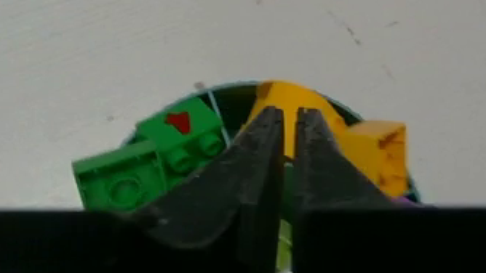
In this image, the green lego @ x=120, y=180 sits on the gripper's left.
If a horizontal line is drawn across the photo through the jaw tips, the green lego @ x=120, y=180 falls below it.
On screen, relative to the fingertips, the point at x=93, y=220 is lower.
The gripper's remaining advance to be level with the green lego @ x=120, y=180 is 1.8 cm.
